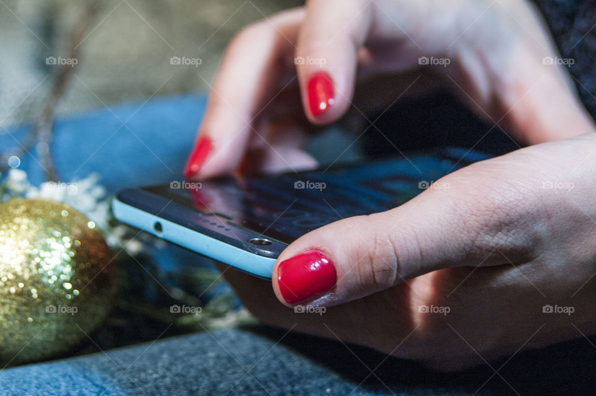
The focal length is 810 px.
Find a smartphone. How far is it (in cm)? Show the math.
Pixel: (280, 203)
Edge pixels: (118, 219), (488, 157)
Apparent size = √((488 - 118)² + (219 - 157)²) = 375 px
Physical size ≈ 10.5 cm
Depth = focal length · physical size / apparent size = 810 · 10.5 / 375 = 22.7 cm
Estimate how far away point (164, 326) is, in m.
0.25
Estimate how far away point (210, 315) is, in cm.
26.1
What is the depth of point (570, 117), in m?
0.29
